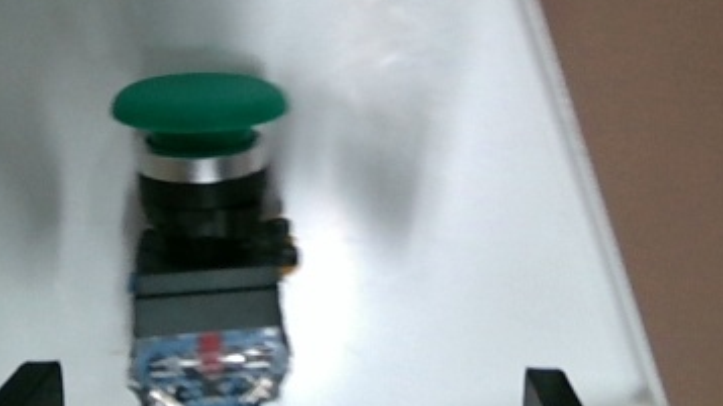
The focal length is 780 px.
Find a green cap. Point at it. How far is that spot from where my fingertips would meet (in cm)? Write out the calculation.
Where the fingertips would meet: pixel (301, 386), depth: about 16.4 cm
Green cap: pixel (192, 114), depth: about 19.3 cm
Forward = object depth - fingertip depth = 19.3 - 16.4 = 2.9 cm
Right of the fingertips: about -2.9 cm
Down from the fingertips: about -5.7 cm
Straight-line distance = sqrt(forward^2 + right^2 + down^2) = sqrt(2.9^2 + (-2.9)^2 + (-5.7)^2) = 7.0 cm
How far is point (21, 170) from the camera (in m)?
0.210
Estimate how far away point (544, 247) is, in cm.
25.1
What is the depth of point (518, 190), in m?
0.245
